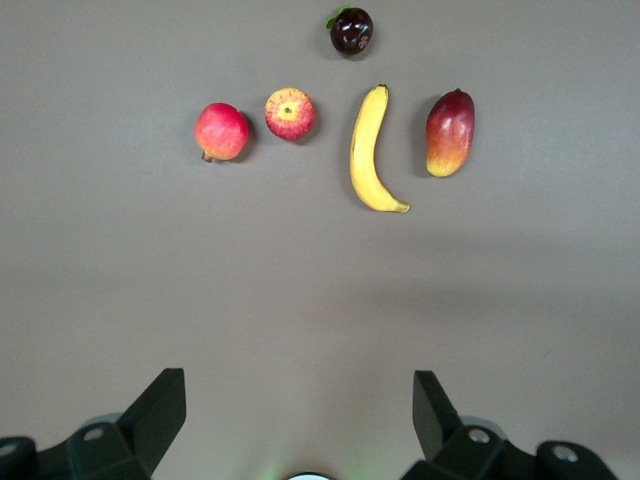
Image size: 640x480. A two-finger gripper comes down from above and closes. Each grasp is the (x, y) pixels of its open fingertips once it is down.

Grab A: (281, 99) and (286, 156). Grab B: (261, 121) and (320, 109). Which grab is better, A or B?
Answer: B

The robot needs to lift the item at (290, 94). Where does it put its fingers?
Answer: [[266, 135], [316, 97]]

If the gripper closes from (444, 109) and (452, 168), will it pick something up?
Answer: No

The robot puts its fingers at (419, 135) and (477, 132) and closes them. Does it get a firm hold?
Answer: Yes

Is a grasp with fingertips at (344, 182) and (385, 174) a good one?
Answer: Yes

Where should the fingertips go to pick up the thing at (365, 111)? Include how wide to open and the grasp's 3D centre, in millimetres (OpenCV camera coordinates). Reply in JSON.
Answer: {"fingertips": [[342, 162], [379, 153]], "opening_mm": 59, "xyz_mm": [58, -132, 595]}

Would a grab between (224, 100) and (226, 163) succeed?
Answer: Yes

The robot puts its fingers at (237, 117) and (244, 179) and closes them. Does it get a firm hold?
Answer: No

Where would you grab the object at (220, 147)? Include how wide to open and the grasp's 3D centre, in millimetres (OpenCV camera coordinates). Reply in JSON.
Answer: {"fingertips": [[221, 101], [224, 163]], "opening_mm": 88, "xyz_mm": [-146, -163, 564]}

